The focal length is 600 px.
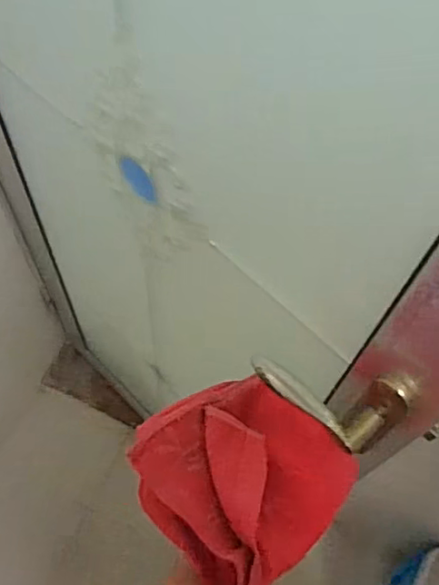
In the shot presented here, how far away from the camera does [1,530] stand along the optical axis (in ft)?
4.62

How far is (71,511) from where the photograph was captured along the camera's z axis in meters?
1.51

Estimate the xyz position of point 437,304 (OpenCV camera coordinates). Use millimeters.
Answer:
(135, 8, 374)

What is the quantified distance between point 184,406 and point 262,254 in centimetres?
16.6

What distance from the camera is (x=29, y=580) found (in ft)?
4.70

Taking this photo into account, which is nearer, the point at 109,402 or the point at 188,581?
the point at 188,581

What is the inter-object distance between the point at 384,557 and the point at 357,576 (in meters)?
0.07

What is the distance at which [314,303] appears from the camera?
0.60 meters

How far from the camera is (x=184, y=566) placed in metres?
0.46

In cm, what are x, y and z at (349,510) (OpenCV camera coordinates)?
(30.0, 50.3, 137.5)

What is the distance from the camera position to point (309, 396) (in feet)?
1.66

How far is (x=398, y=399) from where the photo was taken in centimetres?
47.2

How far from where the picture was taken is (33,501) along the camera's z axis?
1.46 metres

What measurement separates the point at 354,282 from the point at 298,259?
0.197ft

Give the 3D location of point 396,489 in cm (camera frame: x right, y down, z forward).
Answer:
(40.7, 45.2, 137.3)

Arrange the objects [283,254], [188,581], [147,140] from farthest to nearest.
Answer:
1. [283,254]
2. [147,140]
3. [188,581]

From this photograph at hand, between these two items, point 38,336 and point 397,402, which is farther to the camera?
point 38,336

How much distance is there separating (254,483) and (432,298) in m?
0.22

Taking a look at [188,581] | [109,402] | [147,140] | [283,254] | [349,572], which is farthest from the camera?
[109,402]

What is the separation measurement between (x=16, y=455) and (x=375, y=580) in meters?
0.89

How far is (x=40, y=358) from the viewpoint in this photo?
4.656 ft

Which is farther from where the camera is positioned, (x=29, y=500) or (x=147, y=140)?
(x=29, y=500)

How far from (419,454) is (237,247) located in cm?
99.4
